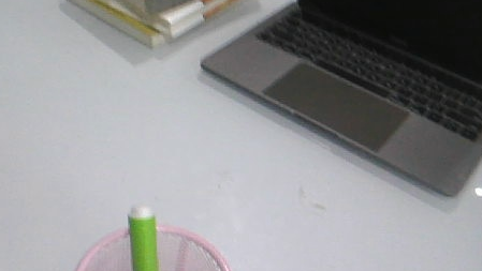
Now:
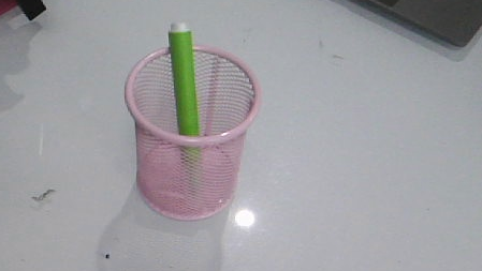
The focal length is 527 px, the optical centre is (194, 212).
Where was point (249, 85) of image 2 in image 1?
out of view
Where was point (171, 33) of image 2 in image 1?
[131, 218]
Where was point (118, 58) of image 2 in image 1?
[79, 204]
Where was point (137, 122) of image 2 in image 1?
out of view
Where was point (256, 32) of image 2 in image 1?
[232, 176]
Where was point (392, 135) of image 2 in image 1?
out of view
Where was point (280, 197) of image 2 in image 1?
out of view
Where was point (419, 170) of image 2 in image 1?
out of view
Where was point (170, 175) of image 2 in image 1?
out of view
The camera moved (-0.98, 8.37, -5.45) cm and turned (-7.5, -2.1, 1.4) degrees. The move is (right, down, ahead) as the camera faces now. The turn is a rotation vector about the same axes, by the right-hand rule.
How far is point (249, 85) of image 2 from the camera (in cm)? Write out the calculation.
In image 1: out of view, so can't triangulate
Depth by eye ≈ 36.0 cm
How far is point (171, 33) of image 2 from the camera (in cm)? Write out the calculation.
In image 1: (131, 218)
Lens distortion: small
With the camera's turn undone = (131, 218) rotated by (7.5, 2.1, -1.4) degrees = (149, 150)
Parallax in y = 150 − 33 = 117 px
Pixels from centre = 150 − 212 = -62 px
Depth = (focal length × move down − pixels from centre × move ahead) / parallax = (527 × 8.37 − (-62) × (-5.45)) / 117 = (4410.99 − 337.9) / 117 = 4073.09 / 117 = 34.8 cm
